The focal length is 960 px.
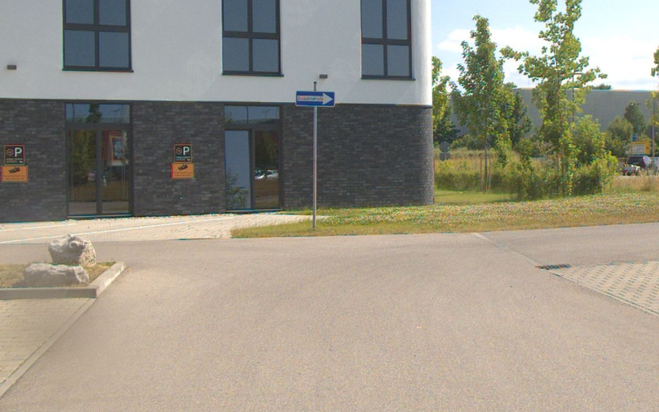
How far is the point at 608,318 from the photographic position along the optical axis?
9447mm

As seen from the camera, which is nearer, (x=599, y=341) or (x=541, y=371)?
(x=541, y=371)

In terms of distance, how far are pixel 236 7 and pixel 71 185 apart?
21.0 feet

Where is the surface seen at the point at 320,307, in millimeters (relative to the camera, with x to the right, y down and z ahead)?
(-92, 1015, 10262)

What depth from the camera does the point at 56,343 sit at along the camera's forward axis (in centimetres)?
850

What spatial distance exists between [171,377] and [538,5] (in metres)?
26.3

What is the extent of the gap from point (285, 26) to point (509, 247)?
40.7 ft

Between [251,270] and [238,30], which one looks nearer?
[251,270]

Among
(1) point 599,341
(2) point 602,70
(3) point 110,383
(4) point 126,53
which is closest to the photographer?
(3) point 110,383

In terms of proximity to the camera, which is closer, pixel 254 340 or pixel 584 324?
pixel 254 340

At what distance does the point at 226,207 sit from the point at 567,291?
1605 cm

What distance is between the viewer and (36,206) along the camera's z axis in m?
24.5

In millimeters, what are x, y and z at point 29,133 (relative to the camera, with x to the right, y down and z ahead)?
(-7409, -1725, 24388)

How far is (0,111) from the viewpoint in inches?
950

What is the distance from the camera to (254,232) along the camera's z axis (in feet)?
64.3

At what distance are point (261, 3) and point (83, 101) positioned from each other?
5.63 m

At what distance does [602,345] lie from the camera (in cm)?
800

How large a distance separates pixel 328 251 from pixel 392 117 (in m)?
12.7

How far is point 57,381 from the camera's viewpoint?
6900 mm

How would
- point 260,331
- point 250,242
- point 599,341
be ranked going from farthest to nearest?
point 250,242, point 260,331, point 599,341

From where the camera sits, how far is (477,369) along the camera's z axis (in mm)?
7173

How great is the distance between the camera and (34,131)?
80.1 ft

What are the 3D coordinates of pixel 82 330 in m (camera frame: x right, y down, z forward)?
(-2.24, 1.07, 9.01)
